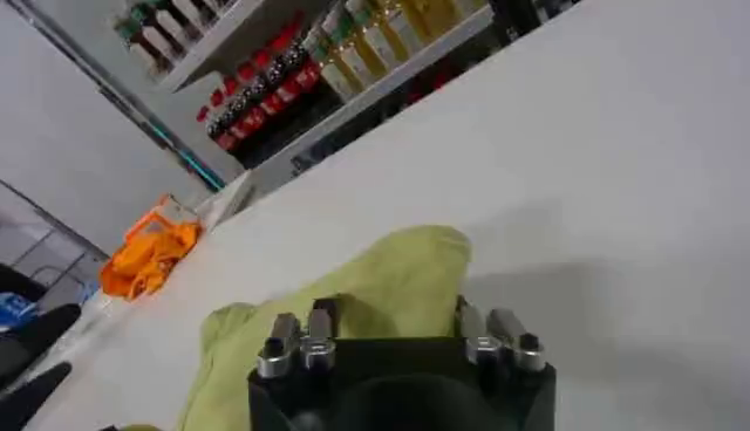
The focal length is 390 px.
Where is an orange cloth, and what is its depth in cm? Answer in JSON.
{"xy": [147, 258], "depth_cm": 81.2}
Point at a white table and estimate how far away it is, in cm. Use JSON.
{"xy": [586, 176], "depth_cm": 23.9}
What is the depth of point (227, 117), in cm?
115.2
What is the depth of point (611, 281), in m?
0.183
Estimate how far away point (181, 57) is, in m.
1.100
